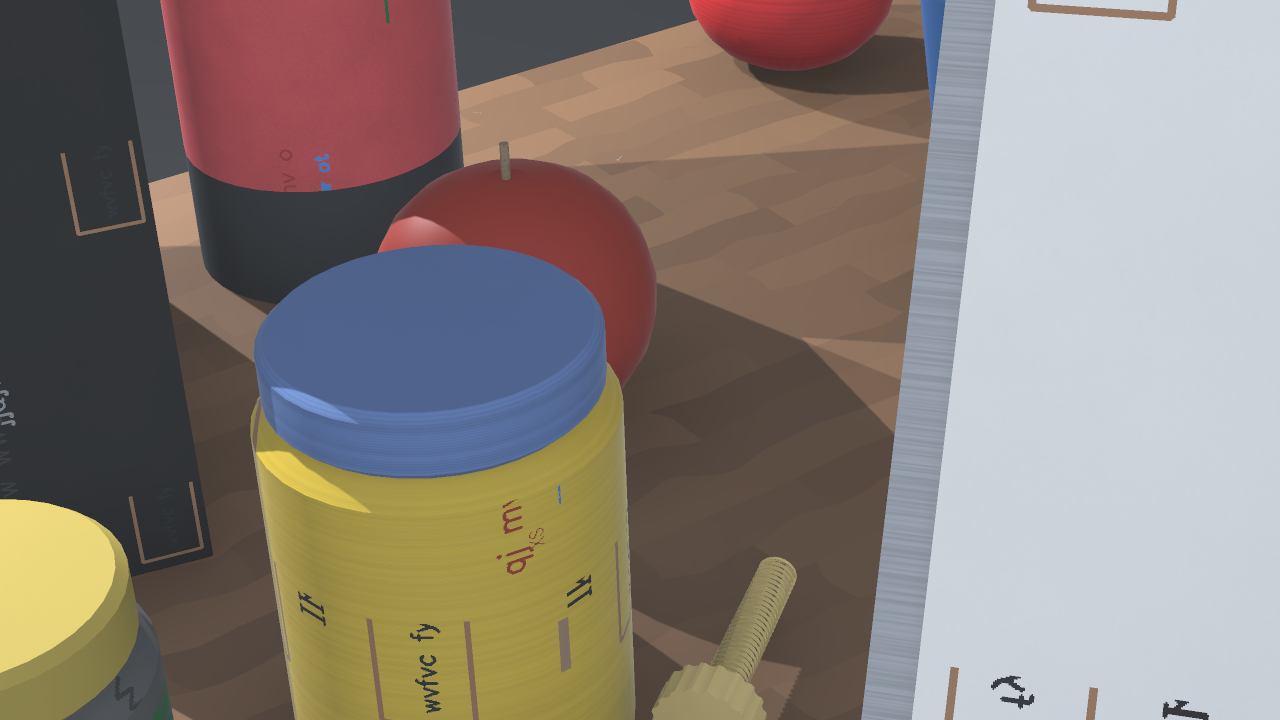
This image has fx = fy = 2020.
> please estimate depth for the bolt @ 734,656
45.7 cm
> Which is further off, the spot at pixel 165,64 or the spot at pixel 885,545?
the spot at pixel 165,64
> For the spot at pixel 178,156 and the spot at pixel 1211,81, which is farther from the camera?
the spot at pixel 178,156
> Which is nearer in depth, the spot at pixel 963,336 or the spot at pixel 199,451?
the spot at pixel 963,336
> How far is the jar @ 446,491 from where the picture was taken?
38.4 cm
